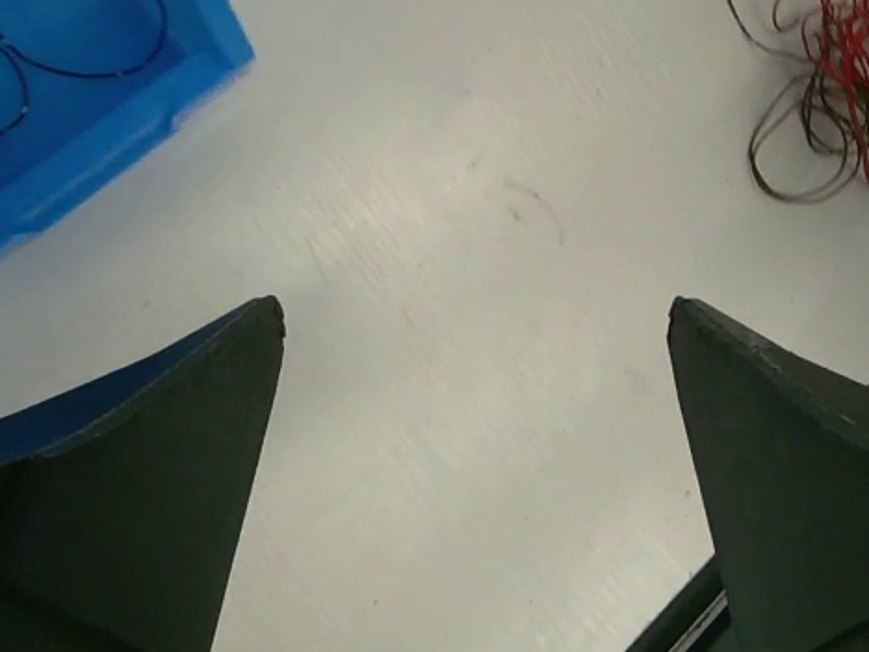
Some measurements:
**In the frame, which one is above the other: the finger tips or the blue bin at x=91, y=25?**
the blue bin at x=91, y=25

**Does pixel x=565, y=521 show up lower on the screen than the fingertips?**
yes

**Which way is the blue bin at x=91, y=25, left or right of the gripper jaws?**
left

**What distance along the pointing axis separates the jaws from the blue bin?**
190 mm

